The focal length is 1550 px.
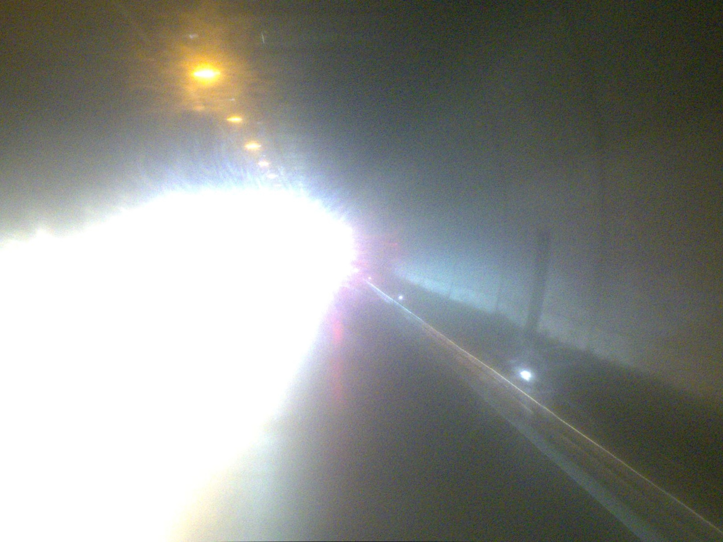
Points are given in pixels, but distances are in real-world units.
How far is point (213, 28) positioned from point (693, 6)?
1204 centimetres

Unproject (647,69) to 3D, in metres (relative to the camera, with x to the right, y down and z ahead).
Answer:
(2.98, -2.09, 16.18)

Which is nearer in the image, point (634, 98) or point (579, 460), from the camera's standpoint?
point (579, 460)

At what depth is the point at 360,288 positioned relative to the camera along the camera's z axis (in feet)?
129

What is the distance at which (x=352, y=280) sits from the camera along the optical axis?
129ft

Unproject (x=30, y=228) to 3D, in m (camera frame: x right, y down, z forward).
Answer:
(-4.55, -0.58, 21.26)

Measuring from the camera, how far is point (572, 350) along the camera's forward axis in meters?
20.2

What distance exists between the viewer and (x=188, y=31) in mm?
24513

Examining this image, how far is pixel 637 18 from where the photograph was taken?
1587cm

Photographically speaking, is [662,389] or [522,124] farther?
[522,124]

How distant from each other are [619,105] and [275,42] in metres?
10.3

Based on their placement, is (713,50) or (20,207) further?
(20,207)

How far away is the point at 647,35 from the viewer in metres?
15.9

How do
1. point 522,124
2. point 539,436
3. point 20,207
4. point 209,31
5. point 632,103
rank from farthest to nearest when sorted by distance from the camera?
point 522,124
point 209,31
point 20,207
point 632,103
point 539,436

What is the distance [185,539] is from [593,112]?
42.9 ft

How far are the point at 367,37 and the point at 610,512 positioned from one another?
62.8 ft

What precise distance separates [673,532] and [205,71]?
22916 millimetres

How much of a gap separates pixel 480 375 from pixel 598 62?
403 centimetres

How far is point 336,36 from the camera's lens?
2736 centimetres

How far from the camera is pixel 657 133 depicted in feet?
53.7

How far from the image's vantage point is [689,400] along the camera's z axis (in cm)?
1386

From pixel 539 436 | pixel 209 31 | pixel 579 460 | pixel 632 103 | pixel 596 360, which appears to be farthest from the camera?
pixel 209 31

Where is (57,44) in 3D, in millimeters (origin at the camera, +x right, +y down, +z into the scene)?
(-5340, -3952, 27062)
